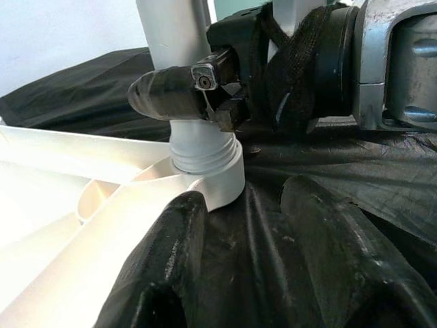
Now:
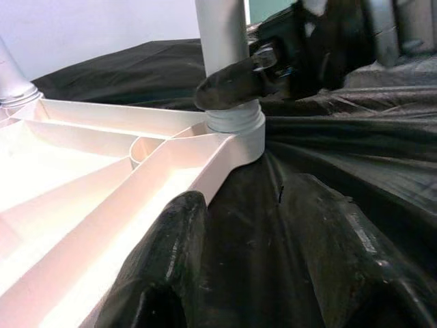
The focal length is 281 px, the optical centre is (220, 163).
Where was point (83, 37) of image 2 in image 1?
[39, 53]
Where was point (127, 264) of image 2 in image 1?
on the gripper
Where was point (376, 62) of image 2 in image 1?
moved
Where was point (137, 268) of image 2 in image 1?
on the gripper
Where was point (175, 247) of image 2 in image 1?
on the gripper
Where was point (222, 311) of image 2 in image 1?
out of view
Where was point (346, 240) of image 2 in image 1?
on the gripper
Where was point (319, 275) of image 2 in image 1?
on the gripper
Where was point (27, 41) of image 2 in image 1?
out of view
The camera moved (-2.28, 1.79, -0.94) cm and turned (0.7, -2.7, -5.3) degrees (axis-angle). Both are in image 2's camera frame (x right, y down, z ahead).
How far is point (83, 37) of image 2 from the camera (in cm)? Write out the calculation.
Same point in image 1: (39, 53)
Lens distortion: small
Without the rotation = (39, 53) rotated by (-0.7, 2.7, 5.3) degrees = (68, 45)
Parallax in x = 68 - 83 = -15 px
Pixels from centre = 68 - 220 = -152 px
Depth = (focal length * move right - pixels from centre * move ahead) / parallax = (281 * (-2.28) - (-152) * (-0.94)) / (-15) = (-640.68 - 142.88) / (-15) = -783.56 / (-15) = 52.2 cm
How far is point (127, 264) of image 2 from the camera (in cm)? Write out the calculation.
Same point in image 1: it moves with the camera, so can't triangulate
Depth: about 6.2 cm
